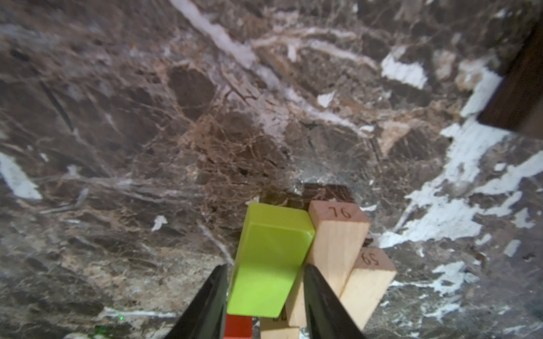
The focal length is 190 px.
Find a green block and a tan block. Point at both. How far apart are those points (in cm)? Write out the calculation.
Green block: pixel (273, 238), depth ≈ 8.0 cm
Tan block: pixel (338, 235), depth ≈ 8.6 cm
Gap in the image plane ≈ 3.0 cm
Depth gap = 8.6 - 8.0 = 0.6 cm
Distance = sqrt(gap in the image plane^2 + depth gap^2) = sqrt(3.0^2 + 0.6^2) = 3.1 cm
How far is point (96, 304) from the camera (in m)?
0.114
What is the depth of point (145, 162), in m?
0.080
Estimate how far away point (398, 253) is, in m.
0.115
